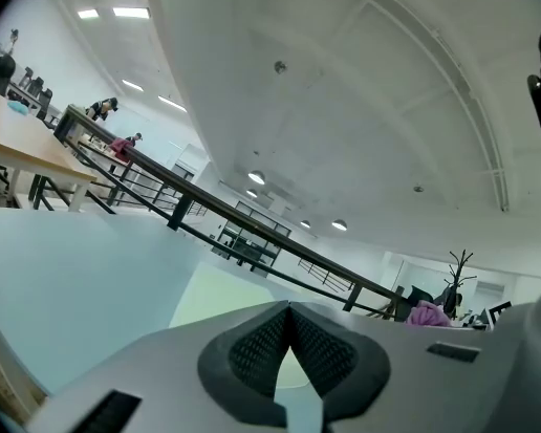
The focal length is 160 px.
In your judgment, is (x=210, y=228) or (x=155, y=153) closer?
(x=155, y=153)

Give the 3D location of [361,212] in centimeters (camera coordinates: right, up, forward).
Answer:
(271.8, 13.8, 430.6)

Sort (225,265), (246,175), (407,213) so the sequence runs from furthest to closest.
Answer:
(246,175) → (407,213) → (225,265)

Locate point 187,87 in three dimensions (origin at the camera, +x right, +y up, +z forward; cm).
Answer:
(-136.1, 200.9, 199.4)

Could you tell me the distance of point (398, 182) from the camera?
2760mm

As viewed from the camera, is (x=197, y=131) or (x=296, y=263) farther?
(x=296, y=263)

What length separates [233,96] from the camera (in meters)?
2.654

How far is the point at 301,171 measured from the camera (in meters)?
4.344

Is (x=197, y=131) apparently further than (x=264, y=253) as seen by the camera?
No

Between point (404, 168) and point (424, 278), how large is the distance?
3561 millimetres

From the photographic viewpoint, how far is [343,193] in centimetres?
414.6

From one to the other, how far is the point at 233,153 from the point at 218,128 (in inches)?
56.23

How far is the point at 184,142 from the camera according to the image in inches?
181.53

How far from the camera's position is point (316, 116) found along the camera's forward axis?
2.670 meters

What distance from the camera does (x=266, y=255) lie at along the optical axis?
7.351 metres

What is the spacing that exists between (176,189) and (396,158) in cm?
342.8

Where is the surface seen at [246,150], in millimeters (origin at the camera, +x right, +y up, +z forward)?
(-736, 1990, 4629)

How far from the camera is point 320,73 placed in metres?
1.922

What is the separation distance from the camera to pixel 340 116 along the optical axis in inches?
94.91

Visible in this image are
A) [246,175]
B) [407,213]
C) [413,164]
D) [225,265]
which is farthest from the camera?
[246,175]

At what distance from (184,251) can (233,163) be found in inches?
210.00

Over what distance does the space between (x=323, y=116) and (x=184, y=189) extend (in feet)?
9.309

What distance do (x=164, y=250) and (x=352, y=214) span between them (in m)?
5.105
